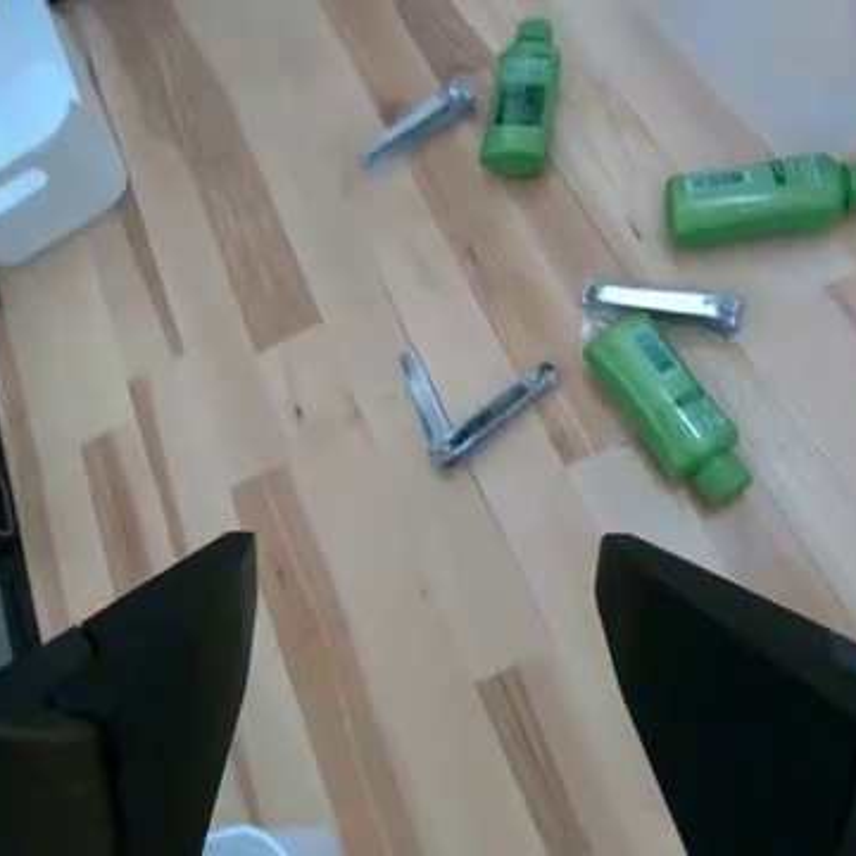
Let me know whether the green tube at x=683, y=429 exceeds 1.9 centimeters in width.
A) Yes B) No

A

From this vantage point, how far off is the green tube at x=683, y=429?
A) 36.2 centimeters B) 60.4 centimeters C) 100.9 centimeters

A

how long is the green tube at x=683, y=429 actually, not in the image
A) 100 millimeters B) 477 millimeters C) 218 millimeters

A

